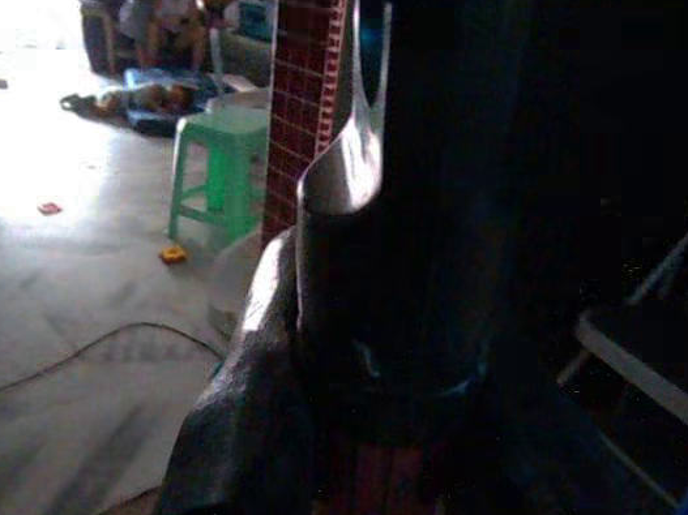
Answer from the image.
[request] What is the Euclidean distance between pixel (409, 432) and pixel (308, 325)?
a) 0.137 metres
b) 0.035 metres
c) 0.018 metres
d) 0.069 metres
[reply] c)
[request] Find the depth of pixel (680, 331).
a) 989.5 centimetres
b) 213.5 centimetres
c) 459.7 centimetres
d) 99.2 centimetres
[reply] d)
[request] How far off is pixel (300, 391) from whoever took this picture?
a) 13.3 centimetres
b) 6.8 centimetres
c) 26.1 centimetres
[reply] b)
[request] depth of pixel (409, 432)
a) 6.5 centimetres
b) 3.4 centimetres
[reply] a)
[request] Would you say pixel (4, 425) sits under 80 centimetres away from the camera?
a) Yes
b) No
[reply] b)
